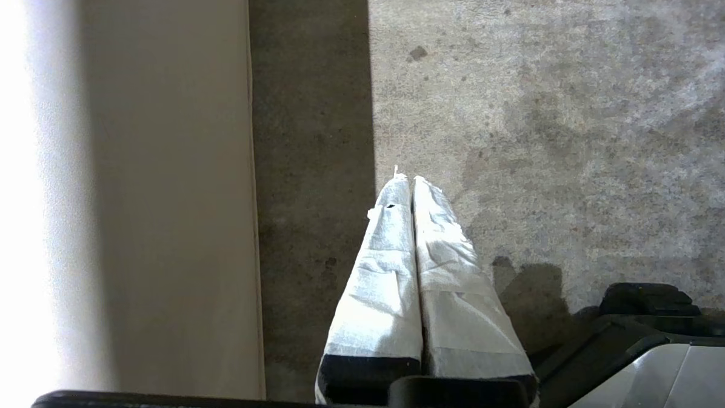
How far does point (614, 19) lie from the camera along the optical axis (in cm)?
54.5

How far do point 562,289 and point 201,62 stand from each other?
0.541 m

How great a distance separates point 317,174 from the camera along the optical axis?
1.907ft

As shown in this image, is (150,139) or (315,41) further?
(315,41)

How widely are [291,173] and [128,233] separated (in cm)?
39.1

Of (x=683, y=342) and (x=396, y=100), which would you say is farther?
(x=396, y=100)

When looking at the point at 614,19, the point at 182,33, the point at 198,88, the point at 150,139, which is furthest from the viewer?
the point at 614,19

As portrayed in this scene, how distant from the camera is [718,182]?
0.540m

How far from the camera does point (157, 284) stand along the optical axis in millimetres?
219

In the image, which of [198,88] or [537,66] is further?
[537,66]

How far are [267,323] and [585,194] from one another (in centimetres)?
50.7

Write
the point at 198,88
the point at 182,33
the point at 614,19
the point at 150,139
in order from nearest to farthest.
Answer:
the point at 150,139
the point at 182,33
the point at 198,88
the point at 614,19

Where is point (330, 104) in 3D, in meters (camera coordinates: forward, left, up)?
(0.578, 0.047, 0.145)

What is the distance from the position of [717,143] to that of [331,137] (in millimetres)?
550

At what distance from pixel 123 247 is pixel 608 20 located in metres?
0.649

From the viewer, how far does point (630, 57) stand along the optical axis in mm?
544

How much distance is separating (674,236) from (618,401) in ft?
1.146

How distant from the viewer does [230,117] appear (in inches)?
13.98

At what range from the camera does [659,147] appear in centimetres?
54.4

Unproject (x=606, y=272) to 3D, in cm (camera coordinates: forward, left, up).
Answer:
(55.5, -35.5, -10.0)

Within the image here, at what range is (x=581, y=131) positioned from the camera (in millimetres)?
552

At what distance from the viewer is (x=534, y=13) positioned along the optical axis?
1.815 ft

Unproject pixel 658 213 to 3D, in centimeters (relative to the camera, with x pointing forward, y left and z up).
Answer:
(54.7, -42.6, -1.4)
